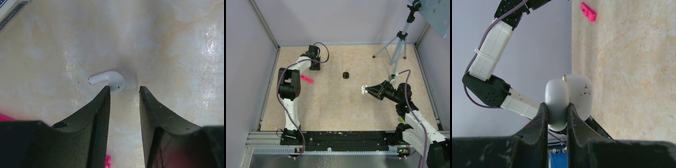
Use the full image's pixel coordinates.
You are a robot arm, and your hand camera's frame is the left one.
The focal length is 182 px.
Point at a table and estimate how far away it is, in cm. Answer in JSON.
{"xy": [217, 30], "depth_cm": 14.3}
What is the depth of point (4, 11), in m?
0.125
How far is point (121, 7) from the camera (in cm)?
14.0
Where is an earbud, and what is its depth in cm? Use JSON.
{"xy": [108, 78], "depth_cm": 15.8}
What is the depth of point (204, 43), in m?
0.147
